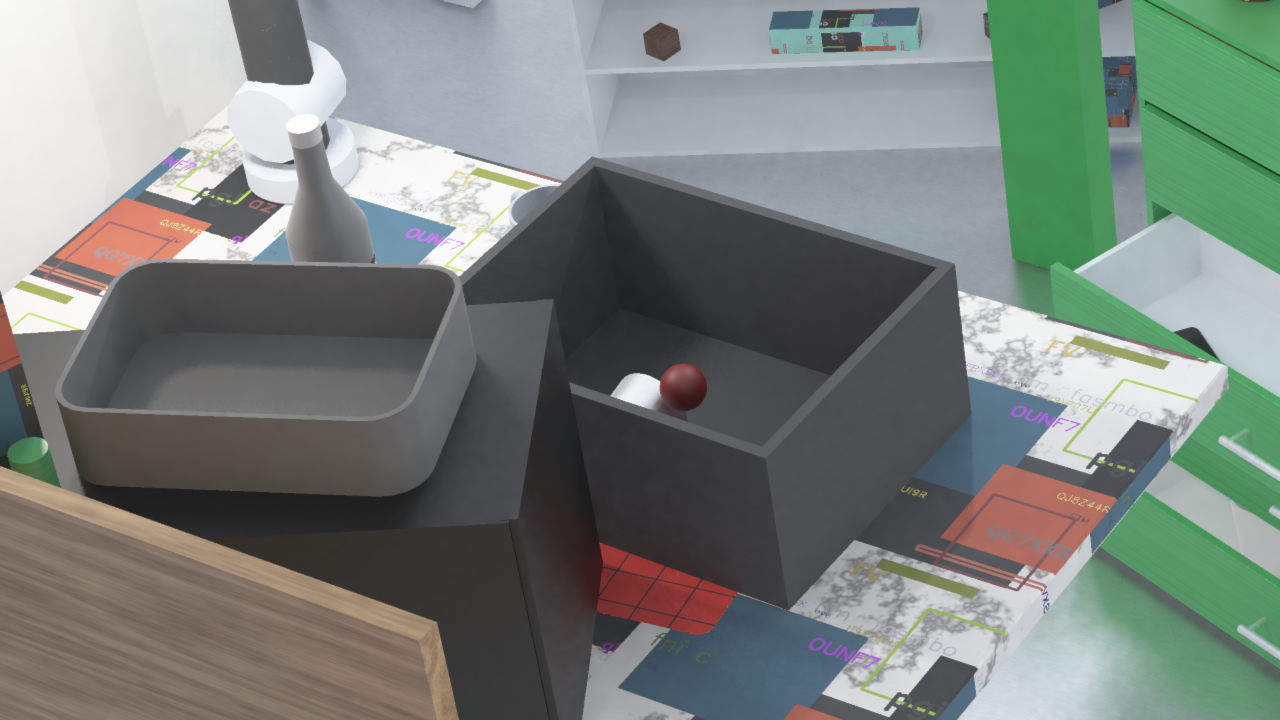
[request] What's the depth to the bin at (x=268, y=376)? Roughly is fine. Tell me briefly.
[reply] 3.3 meters from the camera.
[request] If you measured straight from the ball at (x=683, y=387) to the bin at (x=268, y=376) with a ruler, what would you get? Roughly is fine. Tell me briefly.
[reply] Straight line: 0.4 meters.
[request] distance camera the ball at (x=683, y=387)
Roughly is fine. Tell me briefly.
[reply] 3.5 meters from the camera.
[request] What's the z-distance of the spot at pixel (x=543, y=386) from the camera? Roughly is fine. Tell me briefly.
[reply] Close to 3.2 meters.
[request] the depth at the spot at pixel (x=273, y=149)? Roughly is fine. Tell me briefly.
[reply] 4.0 meters or so.
